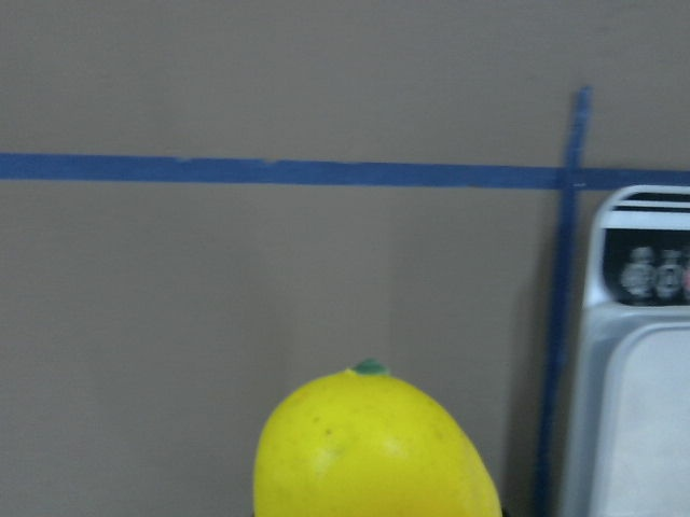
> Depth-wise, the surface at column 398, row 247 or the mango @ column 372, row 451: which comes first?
The mango @ column 372, row 451.
